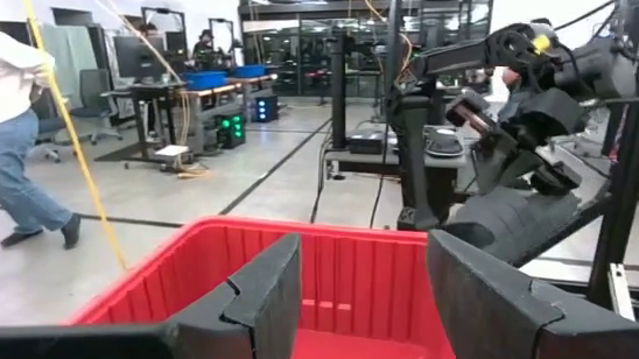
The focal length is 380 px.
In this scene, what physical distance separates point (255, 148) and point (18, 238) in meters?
2.706

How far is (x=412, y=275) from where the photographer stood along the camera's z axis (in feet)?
1.973

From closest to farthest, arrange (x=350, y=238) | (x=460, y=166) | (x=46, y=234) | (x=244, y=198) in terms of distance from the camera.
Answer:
(x=350, y=238) < (x=460, y=166) < (x=46, y=234) < (x=244, y=198)

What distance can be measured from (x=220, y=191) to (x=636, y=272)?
320.3 centimetres

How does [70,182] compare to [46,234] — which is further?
[70,182]

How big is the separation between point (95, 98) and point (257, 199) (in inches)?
129.41

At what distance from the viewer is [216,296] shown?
0.068 metres

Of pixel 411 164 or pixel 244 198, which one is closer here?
pixel 411 164

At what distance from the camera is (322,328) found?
2.146ft

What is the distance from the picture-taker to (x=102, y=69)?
517.5 cm

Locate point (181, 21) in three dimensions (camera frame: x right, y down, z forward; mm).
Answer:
(-1822, -2087, 4989)

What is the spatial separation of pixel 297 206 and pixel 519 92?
2818 millimetres

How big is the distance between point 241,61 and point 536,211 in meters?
6.022

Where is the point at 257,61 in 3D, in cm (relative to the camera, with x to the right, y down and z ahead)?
(-100.0, -190.5, 608.3)

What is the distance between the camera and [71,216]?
2.728 meters

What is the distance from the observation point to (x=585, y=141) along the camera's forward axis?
4.268 meters

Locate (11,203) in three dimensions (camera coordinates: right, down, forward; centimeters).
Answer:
(-198.6, 15.4, 245.4)

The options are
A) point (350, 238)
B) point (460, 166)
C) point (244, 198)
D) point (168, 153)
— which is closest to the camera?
point (350, 238)

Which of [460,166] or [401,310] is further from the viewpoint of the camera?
[460,166]

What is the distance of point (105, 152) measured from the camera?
4.685m

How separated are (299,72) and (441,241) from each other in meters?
6.319

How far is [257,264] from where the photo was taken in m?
0.082

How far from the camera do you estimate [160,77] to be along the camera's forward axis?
4154mm
